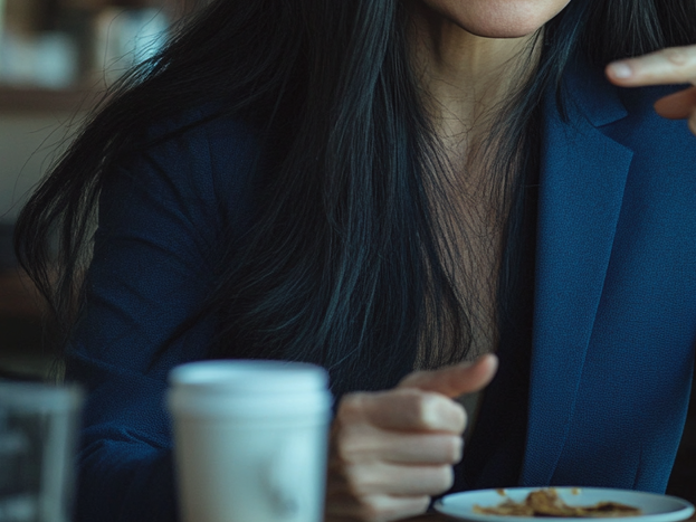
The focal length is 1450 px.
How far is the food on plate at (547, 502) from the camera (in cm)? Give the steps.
Edge pixels: (474, 505), (640, 509)
Actual span ≈ 11.9 cm
Span in pixels = √((640 − 474)² + (509 − 505)²) = 166 px
Depth = focal length × actual span ÷ span in pixels = 1450 × 11.9 ÷ 166 = 103.9 cm
